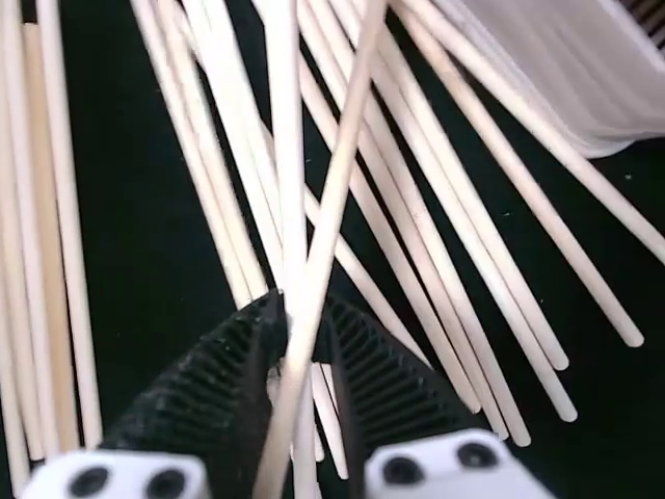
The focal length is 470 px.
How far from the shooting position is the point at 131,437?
0.277 ft

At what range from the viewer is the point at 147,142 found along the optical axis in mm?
154

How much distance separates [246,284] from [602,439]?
0.14 m

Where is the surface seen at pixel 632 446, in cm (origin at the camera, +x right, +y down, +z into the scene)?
(10.9, 7.3, 16.8)

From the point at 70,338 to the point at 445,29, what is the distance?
0.16 metres

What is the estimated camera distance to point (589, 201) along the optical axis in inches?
6.17

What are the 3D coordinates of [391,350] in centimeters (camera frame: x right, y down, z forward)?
(1.5, 2.5, 10.8)

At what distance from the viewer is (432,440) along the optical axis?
3.20 inches

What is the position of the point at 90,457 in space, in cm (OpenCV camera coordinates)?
(-3.8, 3.5, 7.6)

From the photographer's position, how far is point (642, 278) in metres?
0.16

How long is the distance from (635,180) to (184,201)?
0.15 metres

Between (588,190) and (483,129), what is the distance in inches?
1.60

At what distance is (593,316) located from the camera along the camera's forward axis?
0.530 ft

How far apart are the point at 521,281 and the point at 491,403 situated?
4.4 centimetres

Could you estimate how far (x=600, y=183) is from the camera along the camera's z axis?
0.499 ft

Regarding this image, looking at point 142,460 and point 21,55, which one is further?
point 21,55

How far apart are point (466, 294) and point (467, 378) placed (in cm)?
3.0

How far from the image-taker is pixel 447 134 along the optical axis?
154 mm

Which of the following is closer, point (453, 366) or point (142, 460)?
point (142, 460)

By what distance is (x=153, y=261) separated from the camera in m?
0.16

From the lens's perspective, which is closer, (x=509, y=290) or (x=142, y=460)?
(x=142, y=460)
